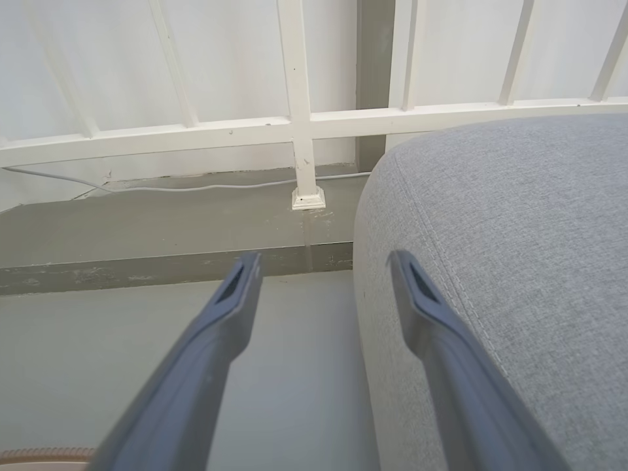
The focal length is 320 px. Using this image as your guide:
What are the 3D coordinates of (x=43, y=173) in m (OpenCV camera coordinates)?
(-0.638, -0.148, 0.738)

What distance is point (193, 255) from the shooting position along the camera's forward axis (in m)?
0.598

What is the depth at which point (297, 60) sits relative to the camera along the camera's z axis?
1.719ft

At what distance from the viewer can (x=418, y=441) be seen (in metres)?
0.180

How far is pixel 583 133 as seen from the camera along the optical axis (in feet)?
0.856

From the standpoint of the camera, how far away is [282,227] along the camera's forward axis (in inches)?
25.30

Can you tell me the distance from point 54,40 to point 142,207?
350 millimetres

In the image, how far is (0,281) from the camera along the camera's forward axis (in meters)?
0.620

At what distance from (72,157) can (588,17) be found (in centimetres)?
109.6

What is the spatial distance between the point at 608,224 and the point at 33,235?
92.4cm

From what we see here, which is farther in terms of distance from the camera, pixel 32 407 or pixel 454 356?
pixel 32 407

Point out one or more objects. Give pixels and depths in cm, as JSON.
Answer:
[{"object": "seat", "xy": [550, 261], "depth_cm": 17.1}, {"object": "white railing", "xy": [301, 123], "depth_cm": 58.9}]

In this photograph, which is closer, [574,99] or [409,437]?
[409,437]

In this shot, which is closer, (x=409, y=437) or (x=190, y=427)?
(x=190, y=427)

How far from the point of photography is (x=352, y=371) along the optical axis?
1.563 ft

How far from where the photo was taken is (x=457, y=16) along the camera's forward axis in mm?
672

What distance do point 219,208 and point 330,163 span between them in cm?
33.7

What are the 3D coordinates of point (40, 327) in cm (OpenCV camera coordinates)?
(-50.5, 17.0, 57.8)
